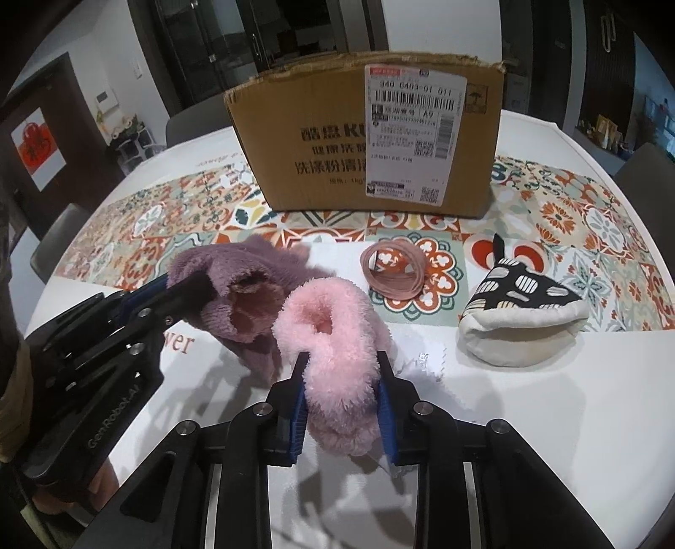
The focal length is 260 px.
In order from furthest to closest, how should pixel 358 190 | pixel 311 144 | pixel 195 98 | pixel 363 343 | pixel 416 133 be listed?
pixel 195 98 > pixel 358 190 > pixel 311 144 > pixel 416 133 > pixel 363 343

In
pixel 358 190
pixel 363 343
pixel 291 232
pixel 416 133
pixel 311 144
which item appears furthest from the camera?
pixel 291 232

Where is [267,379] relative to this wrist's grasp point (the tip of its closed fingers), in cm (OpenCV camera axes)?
(-5.3, 2.5, 4.2)

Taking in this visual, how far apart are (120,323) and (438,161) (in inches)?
9.79

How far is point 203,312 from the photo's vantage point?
13.4 cm

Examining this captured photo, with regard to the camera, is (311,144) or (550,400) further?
(311,144)

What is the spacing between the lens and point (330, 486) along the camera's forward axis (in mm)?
128

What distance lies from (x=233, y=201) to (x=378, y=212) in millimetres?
207

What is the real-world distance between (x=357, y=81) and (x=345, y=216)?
5.47 inches

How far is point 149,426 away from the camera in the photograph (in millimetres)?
161

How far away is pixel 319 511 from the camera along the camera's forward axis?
118mm

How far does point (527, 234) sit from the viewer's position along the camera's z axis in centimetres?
20.9

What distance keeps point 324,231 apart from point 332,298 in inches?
5.79

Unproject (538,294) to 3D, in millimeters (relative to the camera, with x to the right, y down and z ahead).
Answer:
(128, 2, 134)

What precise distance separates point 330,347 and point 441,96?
7.26 inches

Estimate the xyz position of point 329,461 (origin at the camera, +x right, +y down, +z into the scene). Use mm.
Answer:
(-7, 106, 137)

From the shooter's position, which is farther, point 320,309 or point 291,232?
point 291,232

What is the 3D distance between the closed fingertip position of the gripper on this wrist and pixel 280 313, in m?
0.040

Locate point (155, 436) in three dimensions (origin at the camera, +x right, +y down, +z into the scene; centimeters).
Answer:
(-16.2, 12.6, 15.6)

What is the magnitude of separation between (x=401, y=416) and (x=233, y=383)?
0.148 metres

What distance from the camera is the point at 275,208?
0.279 m

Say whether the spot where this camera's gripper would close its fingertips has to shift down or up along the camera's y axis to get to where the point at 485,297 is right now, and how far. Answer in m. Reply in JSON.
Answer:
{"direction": "up", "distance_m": 0.032}

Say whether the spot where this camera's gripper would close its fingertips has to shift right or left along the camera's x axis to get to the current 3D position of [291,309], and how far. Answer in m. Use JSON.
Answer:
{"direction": "left", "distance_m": 0.026}

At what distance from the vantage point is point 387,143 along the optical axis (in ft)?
0.609

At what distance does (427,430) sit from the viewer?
67 millimetres

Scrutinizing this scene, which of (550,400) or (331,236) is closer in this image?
(550,400)

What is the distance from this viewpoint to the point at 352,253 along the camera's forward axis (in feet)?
0.743
